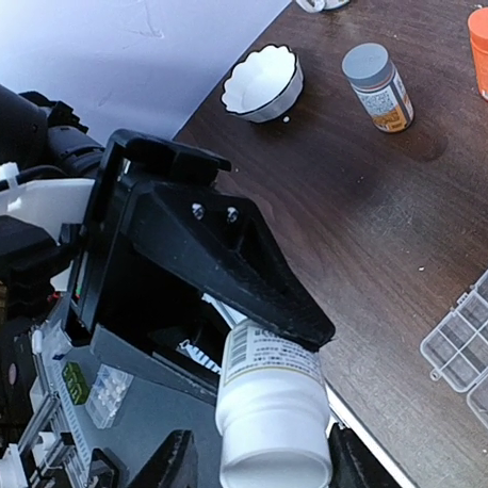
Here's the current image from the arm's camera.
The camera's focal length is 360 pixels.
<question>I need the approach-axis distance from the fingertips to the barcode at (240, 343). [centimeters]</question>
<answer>Roughly 2.8 cm ahead of the tips.</answer>
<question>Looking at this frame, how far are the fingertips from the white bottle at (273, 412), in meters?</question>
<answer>0.018 m.</answer>
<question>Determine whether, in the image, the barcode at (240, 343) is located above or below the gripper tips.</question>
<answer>In the image, the barcode at (240, 343) is above the gripper tips.</answer>
